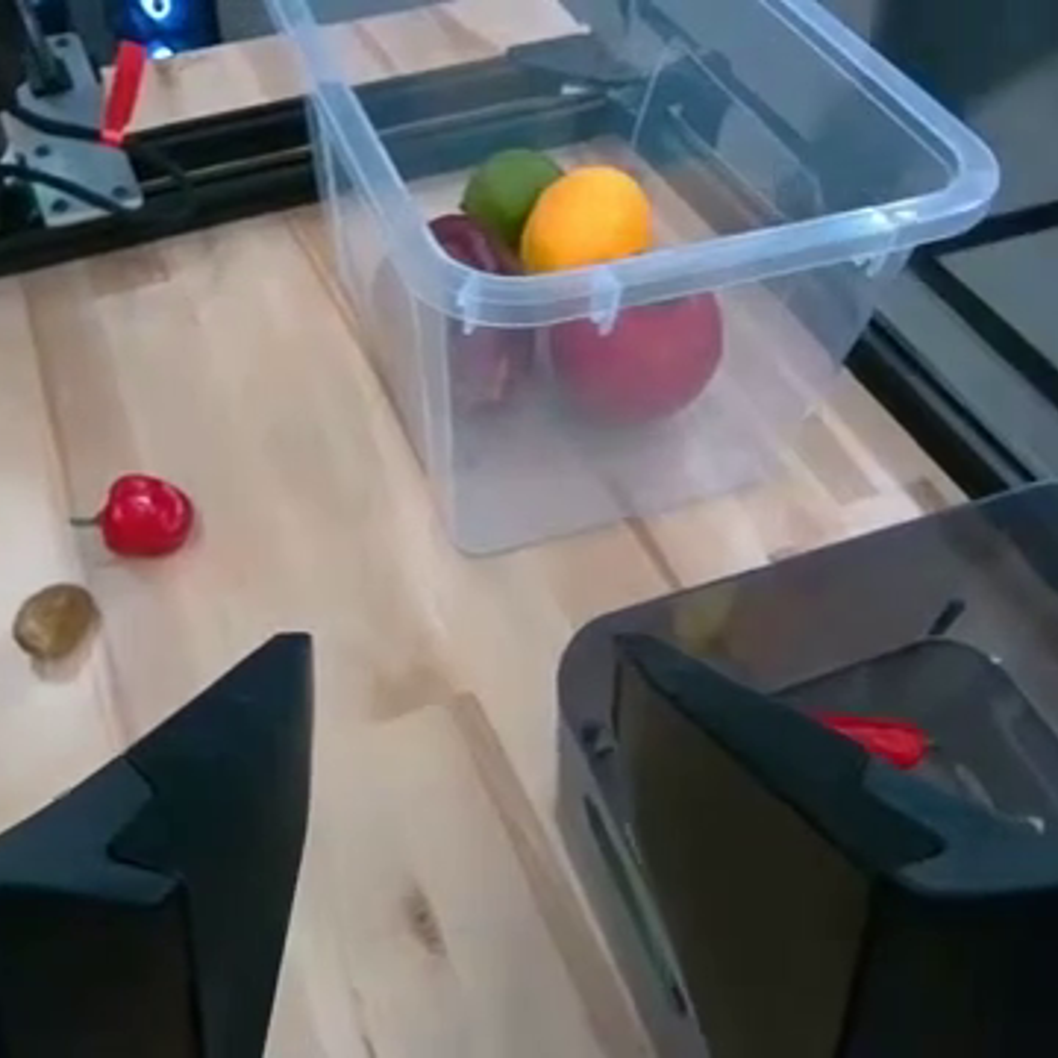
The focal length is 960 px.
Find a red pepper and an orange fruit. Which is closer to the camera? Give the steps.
Red pepper: pixel (148, 515), depth ≈ 36.8 cm
Orange fruit: pixel (592, 216), depth ≈ 42.3 cm
Comparison: 36.8 < 42.3
Closer: red pepper
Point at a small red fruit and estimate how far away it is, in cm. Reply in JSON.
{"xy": [630, 371], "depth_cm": 30.4}
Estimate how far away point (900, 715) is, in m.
0.34
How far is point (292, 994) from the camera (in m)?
0.28
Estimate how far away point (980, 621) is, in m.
0.34
